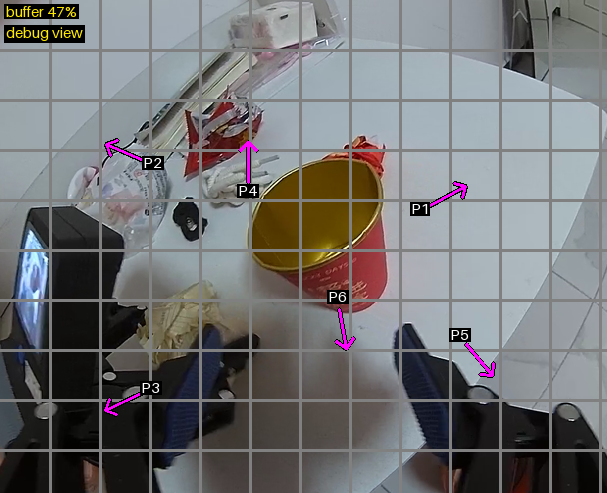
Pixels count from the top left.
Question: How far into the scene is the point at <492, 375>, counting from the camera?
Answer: 28.7 inches.

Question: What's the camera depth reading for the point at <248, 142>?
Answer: 14.4 inches.

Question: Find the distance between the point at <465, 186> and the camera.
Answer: 9.0 inches.

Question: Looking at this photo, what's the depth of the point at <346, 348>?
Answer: 7.9 inches.

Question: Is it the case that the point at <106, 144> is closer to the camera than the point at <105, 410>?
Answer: No.

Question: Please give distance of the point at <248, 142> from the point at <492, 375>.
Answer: 32.6 inches.

